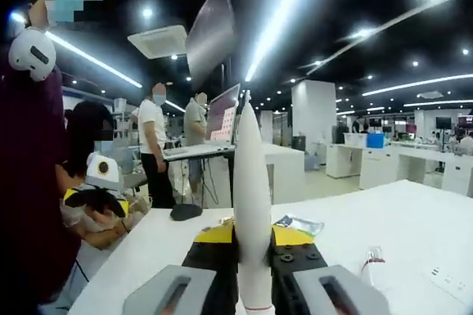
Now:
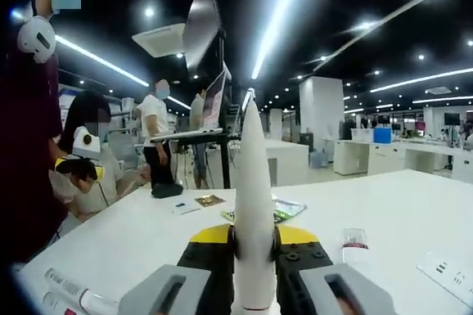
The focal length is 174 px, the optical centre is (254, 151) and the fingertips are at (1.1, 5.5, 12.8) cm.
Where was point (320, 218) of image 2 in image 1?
[331, 235]
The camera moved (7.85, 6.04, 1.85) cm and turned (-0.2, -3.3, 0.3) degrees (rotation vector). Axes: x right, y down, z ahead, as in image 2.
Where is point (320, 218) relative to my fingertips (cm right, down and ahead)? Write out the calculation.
In image 1: (331, 235)
Lens distortion: too large to triangulate
Depth ≈ 30.5 cm
Right of the camera ≈ 12.9 cm
Down from the camera ≈ 13.3 cm
From the fingertips = (right, down, depth) - fingertips = (12.9, 13.3, 30.5) - (1.1, 5.5, 12.8) = (11.8, 7.8, 17.7) cm
If I closed now, would that point be between the fingertips? no
